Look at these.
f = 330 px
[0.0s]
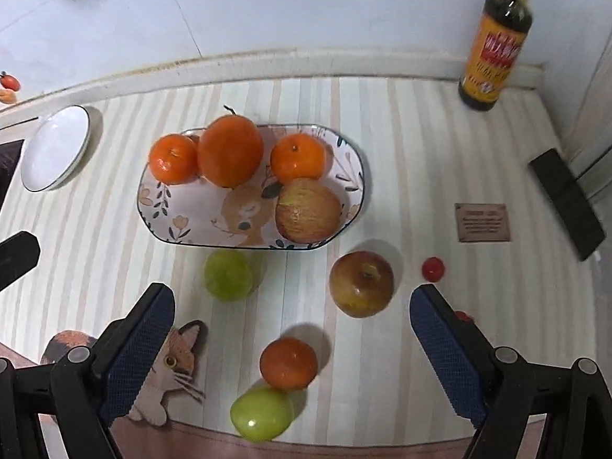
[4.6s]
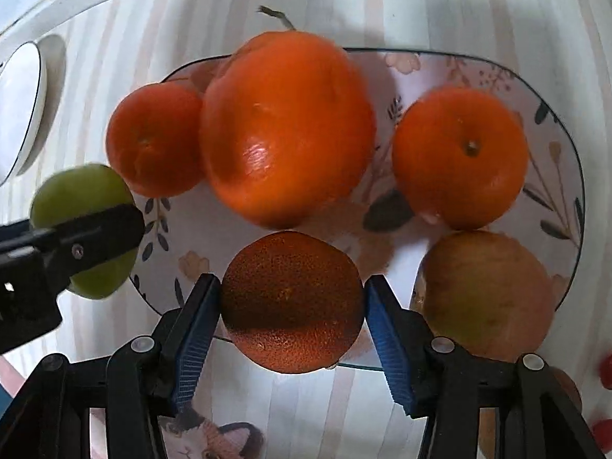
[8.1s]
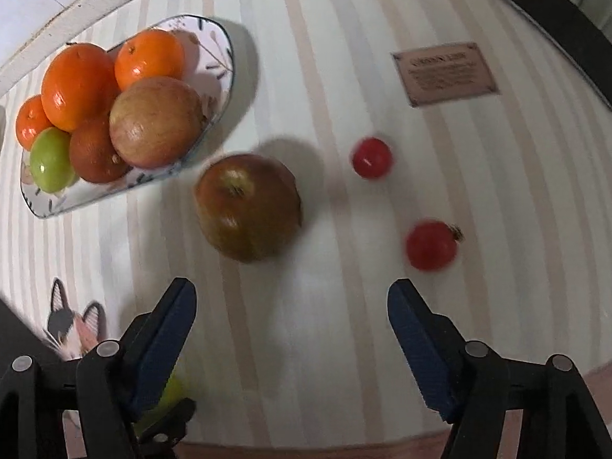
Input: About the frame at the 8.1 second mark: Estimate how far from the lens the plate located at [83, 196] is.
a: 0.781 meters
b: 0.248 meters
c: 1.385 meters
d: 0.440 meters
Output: b
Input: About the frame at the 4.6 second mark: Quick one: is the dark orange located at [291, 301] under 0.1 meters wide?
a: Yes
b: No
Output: a
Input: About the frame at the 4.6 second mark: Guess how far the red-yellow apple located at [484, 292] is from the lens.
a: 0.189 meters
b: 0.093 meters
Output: b
